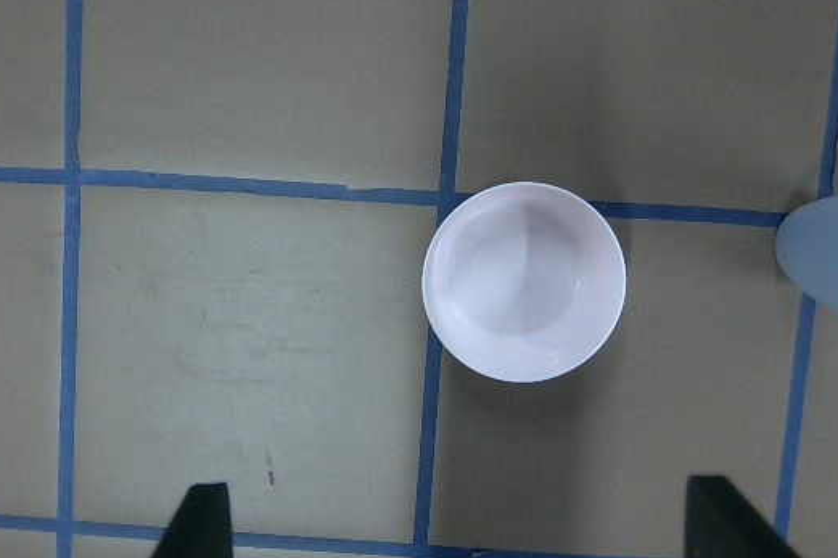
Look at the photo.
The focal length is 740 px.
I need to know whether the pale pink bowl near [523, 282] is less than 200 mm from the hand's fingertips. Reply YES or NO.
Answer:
NO
